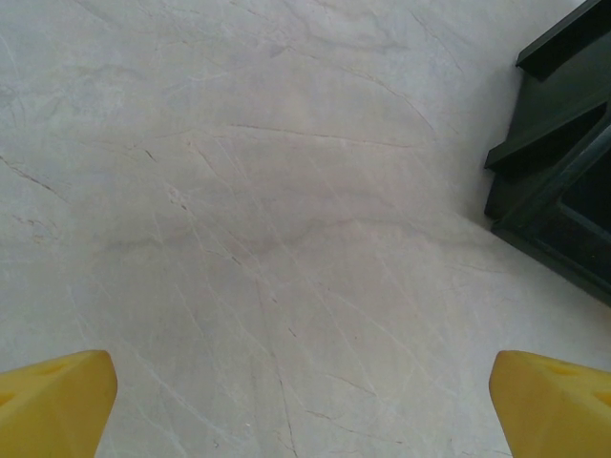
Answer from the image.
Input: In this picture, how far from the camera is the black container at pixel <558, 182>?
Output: roughly 16.0 cm
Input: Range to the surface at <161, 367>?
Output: roughly 14.3 cm
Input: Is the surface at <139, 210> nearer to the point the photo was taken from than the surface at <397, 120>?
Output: yes
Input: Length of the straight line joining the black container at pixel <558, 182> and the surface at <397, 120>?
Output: roughly 8.6 cm
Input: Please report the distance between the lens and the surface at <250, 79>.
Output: roughly 18.7 cm
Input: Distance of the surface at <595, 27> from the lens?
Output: roughly 20.5 cm
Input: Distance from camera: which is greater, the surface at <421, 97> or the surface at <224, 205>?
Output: the surface at <421, 97>
